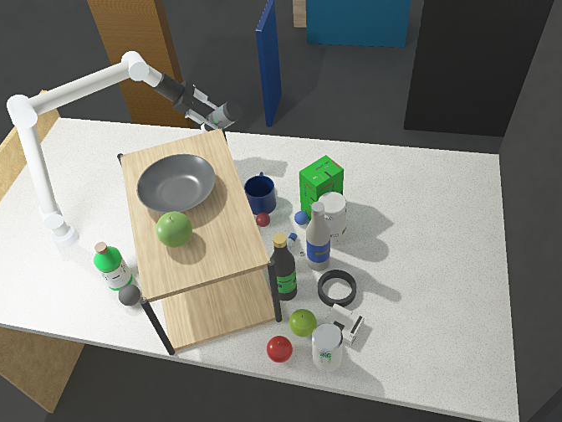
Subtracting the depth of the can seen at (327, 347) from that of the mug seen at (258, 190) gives 0.43 m.
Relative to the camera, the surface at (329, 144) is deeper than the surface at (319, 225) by 0.42 m.
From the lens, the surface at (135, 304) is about 1.30 m away.
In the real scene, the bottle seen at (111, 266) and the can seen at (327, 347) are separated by 0.57 m, point to point.
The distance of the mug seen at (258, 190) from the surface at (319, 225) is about 0.35 m.
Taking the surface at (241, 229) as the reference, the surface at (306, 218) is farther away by 0.29 m.
